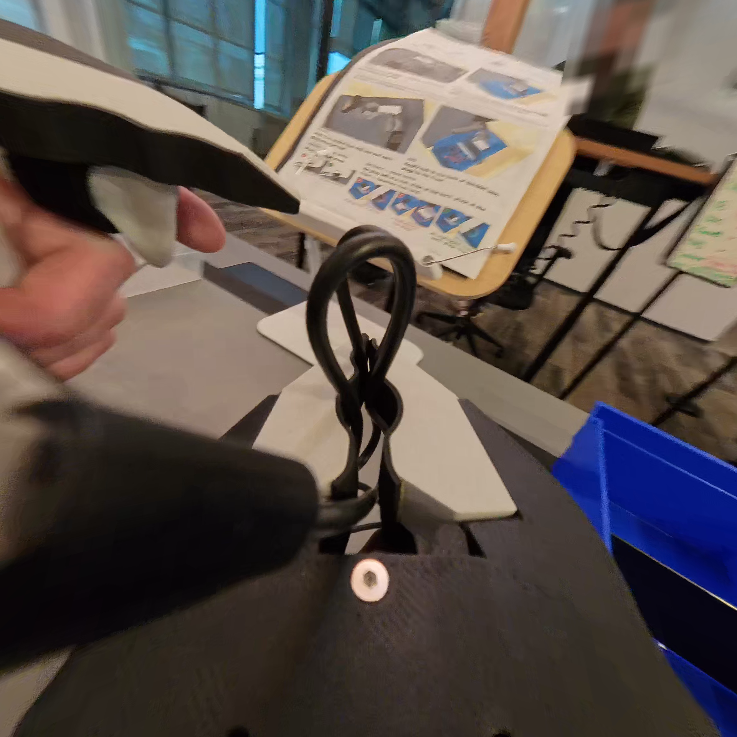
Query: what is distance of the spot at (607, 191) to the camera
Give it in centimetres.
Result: 117.9 centimetres
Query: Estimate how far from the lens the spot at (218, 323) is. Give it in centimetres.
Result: 44.7 centimetres
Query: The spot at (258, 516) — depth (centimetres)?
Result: 4.6 centimetres
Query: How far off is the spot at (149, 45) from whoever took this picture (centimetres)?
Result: 389.6 centimetres
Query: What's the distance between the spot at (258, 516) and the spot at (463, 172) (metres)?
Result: 0.403 metres
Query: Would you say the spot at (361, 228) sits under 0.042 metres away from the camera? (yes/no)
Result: no
